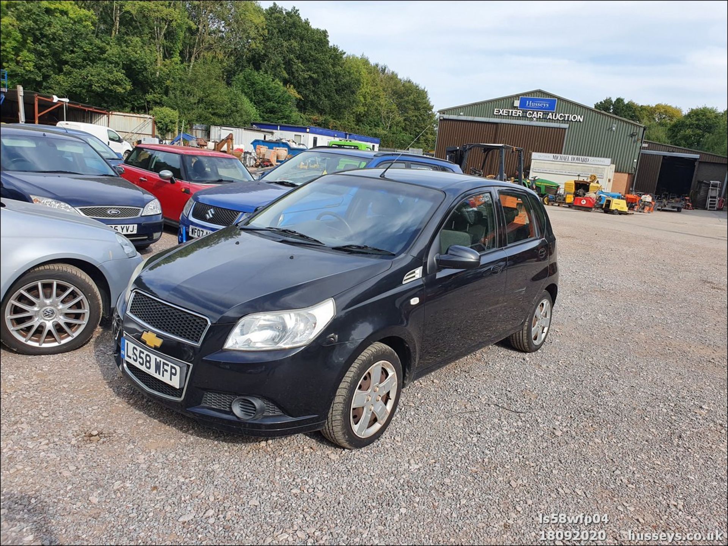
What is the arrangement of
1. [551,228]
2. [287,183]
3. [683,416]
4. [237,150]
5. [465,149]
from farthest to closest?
[237,150]
[465,149]
[287,183]
[551,228]
[683,416]

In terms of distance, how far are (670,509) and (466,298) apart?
69.1 inches

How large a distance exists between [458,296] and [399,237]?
24.6 inches

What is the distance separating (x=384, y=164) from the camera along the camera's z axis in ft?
26.3

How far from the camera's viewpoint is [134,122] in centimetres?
324

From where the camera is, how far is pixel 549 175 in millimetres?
36094

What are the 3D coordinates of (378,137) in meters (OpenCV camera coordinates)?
(2.10, -19.47, 76.56)

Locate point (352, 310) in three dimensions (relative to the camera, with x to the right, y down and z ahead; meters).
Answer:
(-0.06, 0.21, 2.98)

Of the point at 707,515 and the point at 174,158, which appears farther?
the point at 174,158

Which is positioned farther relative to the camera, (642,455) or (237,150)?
(237,150)

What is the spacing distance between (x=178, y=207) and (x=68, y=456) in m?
8.11

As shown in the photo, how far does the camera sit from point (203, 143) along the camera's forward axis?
32.6 m

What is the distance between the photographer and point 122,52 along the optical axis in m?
1.21

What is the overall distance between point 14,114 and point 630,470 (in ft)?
11.9

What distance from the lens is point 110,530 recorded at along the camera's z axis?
1.32 meters

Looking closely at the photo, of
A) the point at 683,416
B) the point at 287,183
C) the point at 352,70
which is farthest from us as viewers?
the point at 352,70

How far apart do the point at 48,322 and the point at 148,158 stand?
9.63 meters

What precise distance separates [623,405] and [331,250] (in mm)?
2740

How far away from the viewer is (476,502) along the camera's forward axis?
283 cm

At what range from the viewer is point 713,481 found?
329 cm

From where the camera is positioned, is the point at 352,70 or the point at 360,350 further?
the point at 352,70

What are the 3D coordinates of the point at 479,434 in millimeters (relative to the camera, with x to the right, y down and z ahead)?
(777, 1085, 3584)

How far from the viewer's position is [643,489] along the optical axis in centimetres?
313
